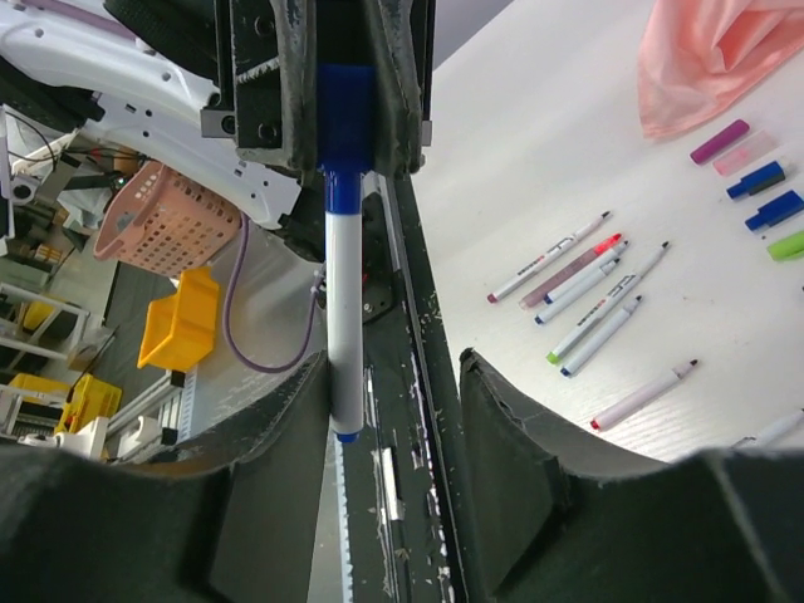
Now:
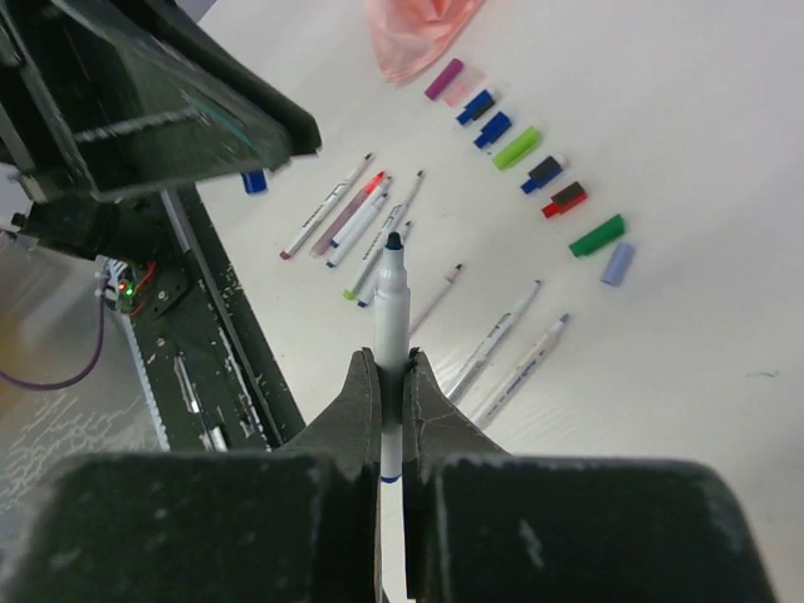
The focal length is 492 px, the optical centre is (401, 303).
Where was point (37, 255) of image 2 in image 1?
[273, 243]
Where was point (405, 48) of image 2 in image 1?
[677, 102]
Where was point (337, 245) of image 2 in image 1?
[550, 302]
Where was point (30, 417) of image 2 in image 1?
[239, 381]
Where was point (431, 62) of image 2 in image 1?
[706, 119]
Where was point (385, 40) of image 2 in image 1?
[654, 93]
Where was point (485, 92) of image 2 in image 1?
[775, 164]
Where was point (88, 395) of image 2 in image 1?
[286, 378]
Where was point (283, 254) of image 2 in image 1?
[490, 297]
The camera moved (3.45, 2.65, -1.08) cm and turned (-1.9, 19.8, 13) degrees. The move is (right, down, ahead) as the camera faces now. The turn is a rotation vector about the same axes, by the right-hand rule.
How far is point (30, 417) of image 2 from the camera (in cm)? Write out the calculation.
In image 1: (239, 381)
Lens distortion: small
With the camera's turn undone = (239, 381) rotated by (1.9, -19.8, -13) degrees = (47, 440)
Parallax in y = 440 - 417 = 23 px
Pixels from centre = 440 - 303 = 137 px
Depth = (focal length * move down - pixels from centre * move ahead) / parallax = (492 * 2.65 - 137 * (-1.08)) / 23 = (1303.8 - (-147.96)) / 23 = 1451.76 / 23 = 63.1 cm
